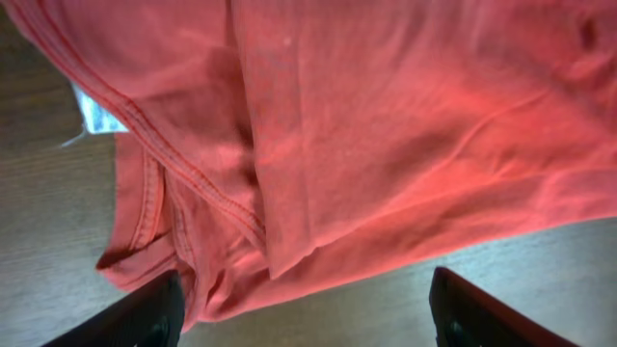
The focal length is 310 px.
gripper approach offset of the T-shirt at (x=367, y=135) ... 8 centimeters
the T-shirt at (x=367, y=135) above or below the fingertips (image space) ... Above
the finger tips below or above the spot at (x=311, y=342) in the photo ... Above
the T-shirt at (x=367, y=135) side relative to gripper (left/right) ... Right
